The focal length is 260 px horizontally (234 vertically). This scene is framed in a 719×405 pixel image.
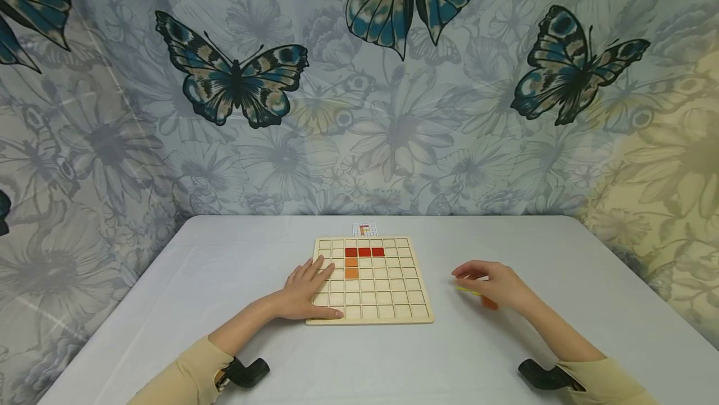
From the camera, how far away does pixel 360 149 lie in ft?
1.91

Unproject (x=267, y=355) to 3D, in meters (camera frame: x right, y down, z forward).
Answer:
(-0.128, 0.262, 0.404)

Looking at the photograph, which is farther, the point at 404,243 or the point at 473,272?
the point at 404,243

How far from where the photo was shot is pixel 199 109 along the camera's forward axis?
1.616 feet

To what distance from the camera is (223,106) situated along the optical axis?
0.49 metres

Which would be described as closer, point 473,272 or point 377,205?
point 473,272

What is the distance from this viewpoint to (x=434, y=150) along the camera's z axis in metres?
0.57

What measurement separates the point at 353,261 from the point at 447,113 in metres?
0.38

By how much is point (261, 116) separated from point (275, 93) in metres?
0.06

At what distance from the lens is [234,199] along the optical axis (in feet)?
2.19

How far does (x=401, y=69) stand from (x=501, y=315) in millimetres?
504

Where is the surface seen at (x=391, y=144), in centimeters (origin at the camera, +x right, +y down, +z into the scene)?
(8.5, -13.6, 55.5)

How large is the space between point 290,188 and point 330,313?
1.125 ft

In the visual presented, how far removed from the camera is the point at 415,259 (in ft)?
1.85

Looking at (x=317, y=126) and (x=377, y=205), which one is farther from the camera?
(x=377, y=205)

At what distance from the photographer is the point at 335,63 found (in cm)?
46.4

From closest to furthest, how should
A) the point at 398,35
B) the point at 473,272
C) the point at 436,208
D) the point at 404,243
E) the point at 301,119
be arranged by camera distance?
the point at 398,35 < the point at 473,272 < the point at 301,119 < the point at 404,243 < the point at 436,208

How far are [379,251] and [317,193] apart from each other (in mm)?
223

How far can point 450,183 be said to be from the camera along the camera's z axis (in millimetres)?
617

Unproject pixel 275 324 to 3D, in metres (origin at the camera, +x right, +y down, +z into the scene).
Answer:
(-0.129, 0.229, 0.445)

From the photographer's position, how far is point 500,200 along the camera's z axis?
0.67m

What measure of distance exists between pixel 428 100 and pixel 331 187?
0.31 m

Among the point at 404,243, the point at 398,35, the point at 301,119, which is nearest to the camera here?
the point at 398,35
